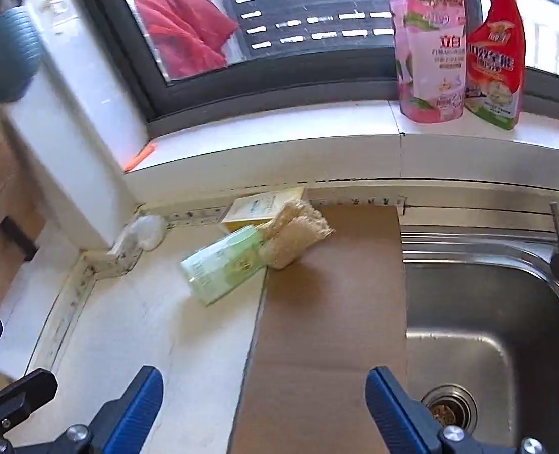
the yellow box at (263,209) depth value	16 in
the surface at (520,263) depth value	13 in
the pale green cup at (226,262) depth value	14 in
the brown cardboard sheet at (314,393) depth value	11 in
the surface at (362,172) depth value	17 in
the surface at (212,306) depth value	15 in
